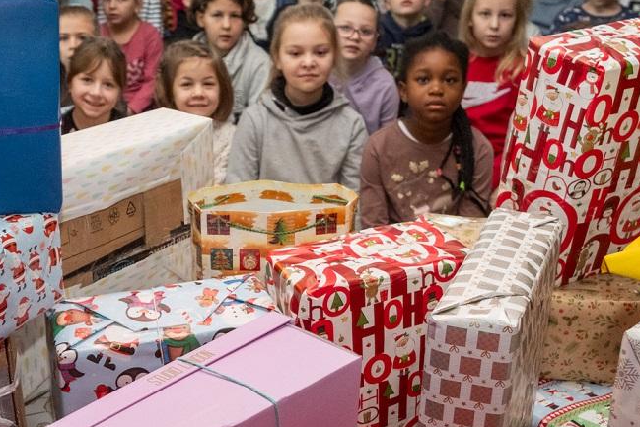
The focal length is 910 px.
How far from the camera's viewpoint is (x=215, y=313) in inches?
64.4

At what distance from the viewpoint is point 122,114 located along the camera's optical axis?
2.85 meters

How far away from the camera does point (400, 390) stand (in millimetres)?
1714

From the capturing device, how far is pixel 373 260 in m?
1.67

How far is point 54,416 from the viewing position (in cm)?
176

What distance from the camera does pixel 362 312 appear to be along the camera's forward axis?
63.3 inches

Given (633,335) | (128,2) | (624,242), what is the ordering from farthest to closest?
(128,2) → (624,242) → (633,335)

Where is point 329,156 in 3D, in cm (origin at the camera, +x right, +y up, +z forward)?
(3, 17, 272)

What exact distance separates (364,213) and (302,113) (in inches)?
15.2

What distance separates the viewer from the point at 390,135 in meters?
2.58

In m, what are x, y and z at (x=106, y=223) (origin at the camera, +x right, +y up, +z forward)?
(-0.47, -0.02, 1.97)

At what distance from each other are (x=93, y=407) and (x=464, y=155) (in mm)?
1575

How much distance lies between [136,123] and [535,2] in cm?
334

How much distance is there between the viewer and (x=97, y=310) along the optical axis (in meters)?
1.64

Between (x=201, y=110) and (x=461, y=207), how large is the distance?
2.87 feet

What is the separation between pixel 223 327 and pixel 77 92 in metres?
1.39

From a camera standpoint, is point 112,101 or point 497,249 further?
point 112,101

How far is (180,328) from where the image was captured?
1.58 metres

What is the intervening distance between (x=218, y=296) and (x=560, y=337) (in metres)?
0.67

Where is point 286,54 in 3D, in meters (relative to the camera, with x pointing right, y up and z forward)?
(-0.10, 0.47, 2.74)

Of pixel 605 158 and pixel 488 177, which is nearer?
pixel 605 158

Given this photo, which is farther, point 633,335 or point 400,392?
point 400,392

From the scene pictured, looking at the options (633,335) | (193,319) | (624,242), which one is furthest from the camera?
(624,242)
